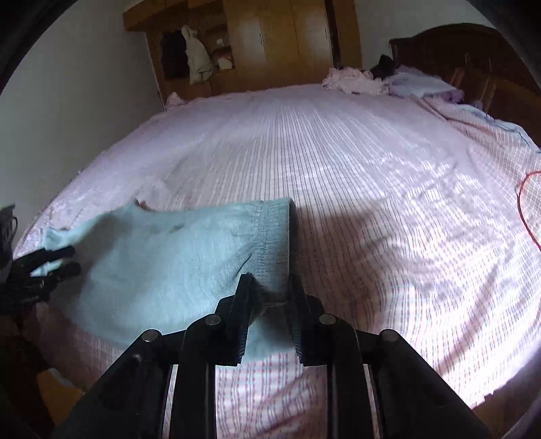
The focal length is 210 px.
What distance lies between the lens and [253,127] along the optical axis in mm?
522

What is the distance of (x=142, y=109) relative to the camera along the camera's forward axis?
222.3cm

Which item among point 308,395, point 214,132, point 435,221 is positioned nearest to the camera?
point 308,395

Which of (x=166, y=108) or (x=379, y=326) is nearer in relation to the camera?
(x=379, y=326)

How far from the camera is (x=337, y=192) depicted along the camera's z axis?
10.26 inches

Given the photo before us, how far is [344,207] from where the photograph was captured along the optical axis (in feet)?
0.781

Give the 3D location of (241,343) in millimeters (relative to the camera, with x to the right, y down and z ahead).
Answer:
(-12, 46, 72)

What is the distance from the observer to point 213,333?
0.071 meters

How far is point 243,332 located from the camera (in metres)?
0.076

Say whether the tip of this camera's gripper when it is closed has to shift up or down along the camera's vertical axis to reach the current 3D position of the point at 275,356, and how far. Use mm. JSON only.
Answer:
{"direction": "down", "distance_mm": 60}

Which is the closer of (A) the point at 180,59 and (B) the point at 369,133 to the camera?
(B) the point at 369,133

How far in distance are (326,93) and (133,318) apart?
3.716ft

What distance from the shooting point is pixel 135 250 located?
214 mm

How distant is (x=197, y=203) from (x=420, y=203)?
12.30 inches

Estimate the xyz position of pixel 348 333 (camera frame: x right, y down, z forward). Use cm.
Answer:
(2.9, 4.1, 6.8)

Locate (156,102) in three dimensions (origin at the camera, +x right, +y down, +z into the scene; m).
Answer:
(-1.867, -2.010, 2.547)

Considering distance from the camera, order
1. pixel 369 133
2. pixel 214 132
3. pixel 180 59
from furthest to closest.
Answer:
pixel 180 59, pixel 214 132, pixel 369 133

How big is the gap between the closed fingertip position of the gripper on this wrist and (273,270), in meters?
0.010

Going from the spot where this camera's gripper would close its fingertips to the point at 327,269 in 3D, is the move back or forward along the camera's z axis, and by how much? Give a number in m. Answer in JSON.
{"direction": "forward", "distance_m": 0.051}

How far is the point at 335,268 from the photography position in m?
0.181

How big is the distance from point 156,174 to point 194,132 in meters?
0.265

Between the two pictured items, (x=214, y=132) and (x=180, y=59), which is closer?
(x=214, y=132)

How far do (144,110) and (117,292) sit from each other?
324.9 centimetres

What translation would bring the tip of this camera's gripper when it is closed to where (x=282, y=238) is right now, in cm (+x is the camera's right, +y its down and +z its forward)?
(0.7, -2.8, 2.5)

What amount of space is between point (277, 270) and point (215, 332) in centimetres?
7.0

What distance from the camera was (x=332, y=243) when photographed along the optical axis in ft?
0.663

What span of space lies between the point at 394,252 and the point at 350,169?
6.61 inches
